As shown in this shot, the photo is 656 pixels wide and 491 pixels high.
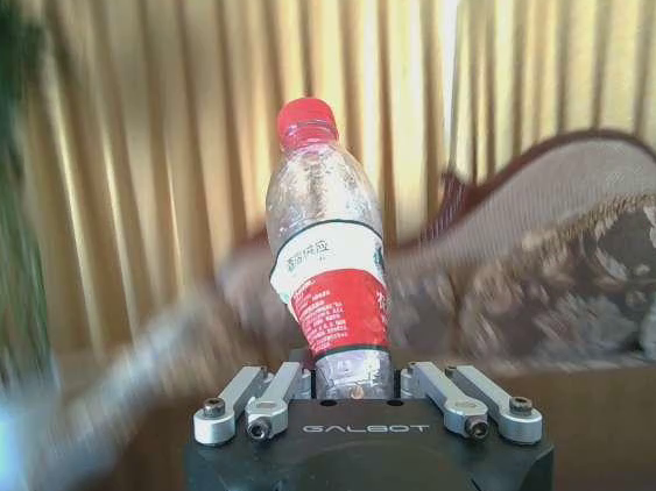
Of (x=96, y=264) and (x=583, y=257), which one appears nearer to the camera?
(x=583, y=257)

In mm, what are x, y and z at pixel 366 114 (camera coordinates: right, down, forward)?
(173, -592, 2084)

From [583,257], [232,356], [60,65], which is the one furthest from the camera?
[60,65]

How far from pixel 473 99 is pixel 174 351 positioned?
1.693 metres

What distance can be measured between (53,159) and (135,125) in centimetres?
41.4

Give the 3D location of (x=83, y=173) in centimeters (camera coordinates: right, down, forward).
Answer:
(-112.3, -32.9, 210.1)

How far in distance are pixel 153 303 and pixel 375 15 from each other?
167.9cm

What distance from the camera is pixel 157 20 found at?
6.534 ft

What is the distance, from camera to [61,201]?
211.9 cm

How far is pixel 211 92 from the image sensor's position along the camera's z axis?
2.062 m

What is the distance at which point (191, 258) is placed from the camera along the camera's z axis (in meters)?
2.227

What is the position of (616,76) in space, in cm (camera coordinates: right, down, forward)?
(132.6, -77.8, 210.5)

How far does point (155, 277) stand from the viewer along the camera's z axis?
7.279ft

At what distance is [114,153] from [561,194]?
6.094 ft

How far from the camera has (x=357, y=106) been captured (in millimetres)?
2077

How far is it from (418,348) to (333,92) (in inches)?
48.24

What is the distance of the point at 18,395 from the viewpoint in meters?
1.544

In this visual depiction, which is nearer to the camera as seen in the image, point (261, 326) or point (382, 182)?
point (261, 326)

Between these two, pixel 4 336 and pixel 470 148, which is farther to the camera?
pixel 470 148

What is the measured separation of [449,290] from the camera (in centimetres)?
146.1

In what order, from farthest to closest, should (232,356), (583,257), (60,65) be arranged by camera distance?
1. (60,65)
2. (583,257)
3. (232,356)

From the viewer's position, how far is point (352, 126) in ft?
6.877

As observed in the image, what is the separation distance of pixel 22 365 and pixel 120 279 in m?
0.649
